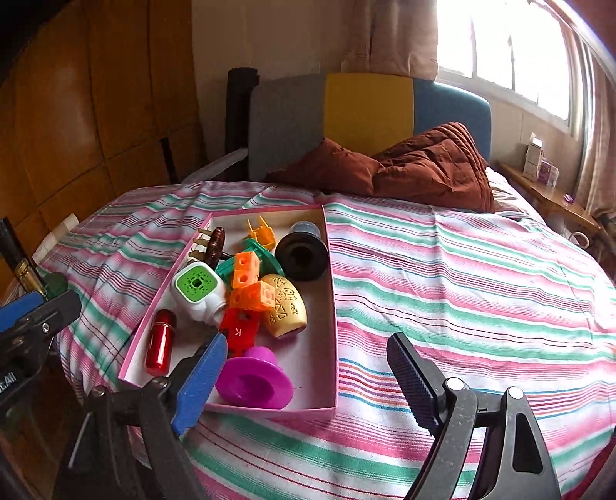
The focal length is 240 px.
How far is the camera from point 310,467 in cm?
12.3

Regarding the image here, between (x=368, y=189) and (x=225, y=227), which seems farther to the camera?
(x=368, y=189)

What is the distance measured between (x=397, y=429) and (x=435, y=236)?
0.296 m

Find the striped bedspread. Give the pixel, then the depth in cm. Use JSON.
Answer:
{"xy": [462, 269], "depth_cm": 28.3}

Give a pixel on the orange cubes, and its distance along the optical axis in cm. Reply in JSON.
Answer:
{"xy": [250, 281], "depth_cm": 21.1}

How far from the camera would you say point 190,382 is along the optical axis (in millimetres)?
71

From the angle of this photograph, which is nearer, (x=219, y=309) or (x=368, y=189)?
(x=219, y=309)

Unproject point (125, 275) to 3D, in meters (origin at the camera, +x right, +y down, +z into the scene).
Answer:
(-0.299, 0.010, 0.309)

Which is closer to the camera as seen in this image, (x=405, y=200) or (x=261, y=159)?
(x=405, y=200)

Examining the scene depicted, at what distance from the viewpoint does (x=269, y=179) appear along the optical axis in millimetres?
549

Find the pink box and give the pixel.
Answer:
(330, 315)

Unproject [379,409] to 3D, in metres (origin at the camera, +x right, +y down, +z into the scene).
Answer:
(0.057, 0.110, 0.155)

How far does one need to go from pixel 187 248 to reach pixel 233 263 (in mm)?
98

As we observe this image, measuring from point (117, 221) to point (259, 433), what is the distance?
0.664 m

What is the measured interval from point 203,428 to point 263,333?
0.106 m

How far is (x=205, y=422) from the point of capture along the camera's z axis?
15.0 centimetres

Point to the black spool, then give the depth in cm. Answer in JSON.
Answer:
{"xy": [302, 250], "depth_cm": 25.2}

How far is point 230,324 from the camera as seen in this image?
193 millimetres

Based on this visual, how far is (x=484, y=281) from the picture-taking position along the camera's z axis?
10.37 inches

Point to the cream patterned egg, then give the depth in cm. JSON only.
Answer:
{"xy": [287, 306], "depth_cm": 20.6}

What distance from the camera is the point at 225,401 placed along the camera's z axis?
0.163m

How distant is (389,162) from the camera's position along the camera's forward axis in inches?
20.87
